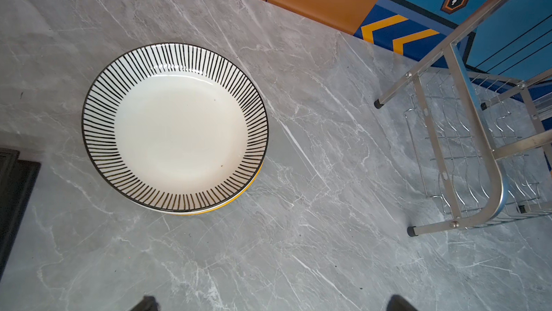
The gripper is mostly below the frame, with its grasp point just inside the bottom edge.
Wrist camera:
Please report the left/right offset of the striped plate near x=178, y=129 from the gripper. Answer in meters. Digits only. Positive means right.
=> -0.131
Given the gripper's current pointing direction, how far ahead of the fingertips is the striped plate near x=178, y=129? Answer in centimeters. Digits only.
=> 25.1
